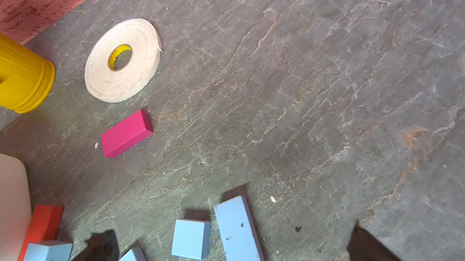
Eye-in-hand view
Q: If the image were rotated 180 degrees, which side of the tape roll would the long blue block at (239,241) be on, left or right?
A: left
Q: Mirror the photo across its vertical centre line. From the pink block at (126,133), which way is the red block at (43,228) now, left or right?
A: right
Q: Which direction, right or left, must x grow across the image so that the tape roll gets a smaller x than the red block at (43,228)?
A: left
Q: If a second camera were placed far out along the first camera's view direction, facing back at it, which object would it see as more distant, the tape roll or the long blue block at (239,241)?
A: the long blue block
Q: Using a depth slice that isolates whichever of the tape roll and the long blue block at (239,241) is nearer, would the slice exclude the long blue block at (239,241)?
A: no
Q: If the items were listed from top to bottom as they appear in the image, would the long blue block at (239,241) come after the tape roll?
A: yes
